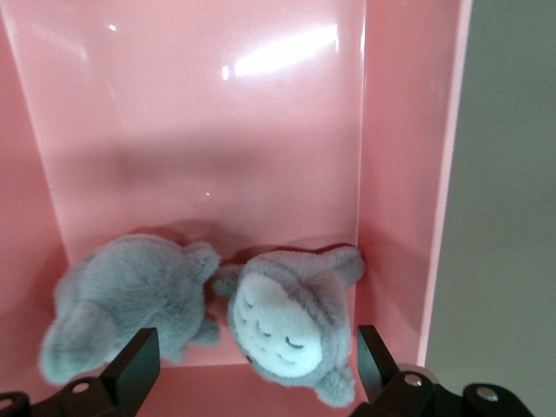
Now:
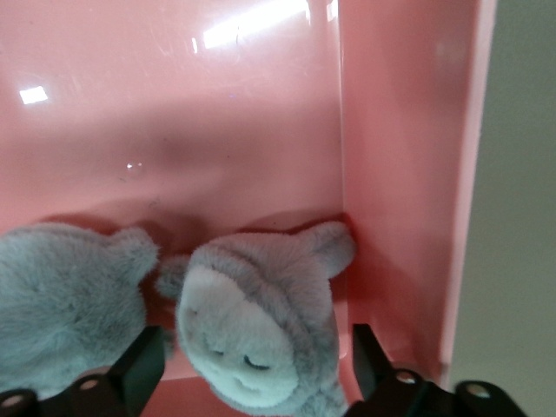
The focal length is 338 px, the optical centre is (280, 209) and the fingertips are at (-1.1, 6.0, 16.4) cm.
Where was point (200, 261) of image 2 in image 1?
[254, 269]
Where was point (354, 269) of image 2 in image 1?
[361, 284]
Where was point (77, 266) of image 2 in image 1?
[169, 266]
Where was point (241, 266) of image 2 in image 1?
[286, 274]
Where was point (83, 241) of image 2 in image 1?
[171, 249]
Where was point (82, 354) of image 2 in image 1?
[167, 330]
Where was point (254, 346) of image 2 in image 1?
[293, 330]
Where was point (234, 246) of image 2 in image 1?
[280, 260]
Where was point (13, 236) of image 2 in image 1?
[126, 242]
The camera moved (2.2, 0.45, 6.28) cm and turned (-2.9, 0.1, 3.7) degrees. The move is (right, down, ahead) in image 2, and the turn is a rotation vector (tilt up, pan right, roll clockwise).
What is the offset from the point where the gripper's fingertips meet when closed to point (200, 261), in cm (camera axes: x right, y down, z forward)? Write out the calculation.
Match in image 1: (254, 269)
Lens distortion: small
Corrected for the turn = (254, 269) rotated by (2.9, -0.1, -3.7) degrees = (257, 253)
Parallax in x = 257 - 200 = 57 px
Pixels from centre = 257 - 280 = -23 px
Depth = (focal length * move right - pixels from centre * move ahead) / parallax = (338 * 2.2 - (-23) * 6.28) / 57 = (743.6 - (-144.44)) / 57 = 888.04 / 57 = 15.6 cm
Right of the camera = (x - centre x) * depth / focal length = (200 - 280) * 15.6 / 338 = -3.7 cm
Down from the camera = (y - centre y) * depth / focal length = (261 - 209) * 15.6 / 338 = 2.4 cm
Offset = (right, down, depth) - fingertips = (-3.7, 2.4, 15.6) - (-1.1, 6.0, 16.4) = (-2.6, -3.6, -0.8) cm
Between the fingers? no
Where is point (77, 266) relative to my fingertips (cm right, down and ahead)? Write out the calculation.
Match in image 1: (169, 266)
Lens distortion: small
Corrected for the turn = (169, 266) rotated by (2.9, -0.1, -3.7) degrees = (173, 256)
Parallax in x = 173 - 77 = 96 px
Pixels from centre = 173 - 280 = -107 px
Depth = (focal length * move right - pixels from centre * move ahead) / parallax = (338 * 2.2 - (-107) * 6.28) / 96 = (743.6 - (-671.96)) / 96 = 1415.56 / 96 = 14.7 cm
Right of the camera = (x - centre x) * depth / focal length = (77 - 280) * 14.7 / 338 = -8.8 cm
Down from the camera = (y - centre y) * depth / focal length = (266 - 209) * 14.7 / 338 = 2.5 cm
Offset = (right, down, depth) - fingertips = (-8.8, 2.5, 14.7) - (-1.1, 6.0, 16.4) = (-7.7, -3.5, -1.7) cm
Between the fingers? no
